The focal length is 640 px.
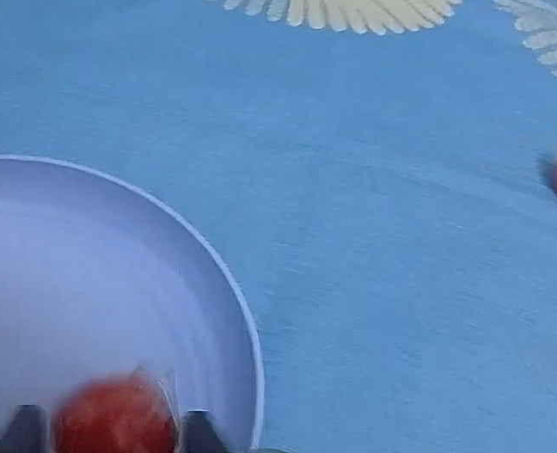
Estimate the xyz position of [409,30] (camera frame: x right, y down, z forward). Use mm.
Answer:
(95, -133, 424)

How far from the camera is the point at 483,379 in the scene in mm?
253

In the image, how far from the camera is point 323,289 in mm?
269

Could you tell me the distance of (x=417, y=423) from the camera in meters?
0.234

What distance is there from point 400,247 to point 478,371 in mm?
68

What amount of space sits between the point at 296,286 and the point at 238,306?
0.049m

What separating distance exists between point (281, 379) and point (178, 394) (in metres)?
0.042

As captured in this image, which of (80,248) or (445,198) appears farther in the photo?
(445,198)

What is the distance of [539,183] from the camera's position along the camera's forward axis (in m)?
0.343

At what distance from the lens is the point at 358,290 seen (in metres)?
0.272

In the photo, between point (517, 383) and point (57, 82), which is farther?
point (57, 82)

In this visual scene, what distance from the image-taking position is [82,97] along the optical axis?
32.8 cm

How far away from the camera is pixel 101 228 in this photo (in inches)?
9.82

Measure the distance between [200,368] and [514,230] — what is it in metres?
0.183

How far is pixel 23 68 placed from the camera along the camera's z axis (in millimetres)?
338

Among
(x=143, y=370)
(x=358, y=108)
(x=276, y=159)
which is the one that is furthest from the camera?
(x=358, y=108)

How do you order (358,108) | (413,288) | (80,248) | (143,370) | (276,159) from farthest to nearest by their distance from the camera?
1. (358,108)
2. (276,159)
3. (413,288)
4. (80,248)
5. (143,370)

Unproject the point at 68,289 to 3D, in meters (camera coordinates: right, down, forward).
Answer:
(-0.079, 0.024, 0.233)

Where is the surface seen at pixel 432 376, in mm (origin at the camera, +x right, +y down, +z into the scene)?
(64, 58, 249)

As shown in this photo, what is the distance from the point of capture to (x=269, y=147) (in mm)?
324

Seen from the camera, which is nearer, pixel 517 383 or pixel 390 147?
pixel 517 383

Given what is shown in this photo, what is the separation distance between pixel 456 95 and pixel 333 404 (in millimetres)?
226

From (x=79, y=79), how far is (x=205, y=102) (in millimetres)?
71
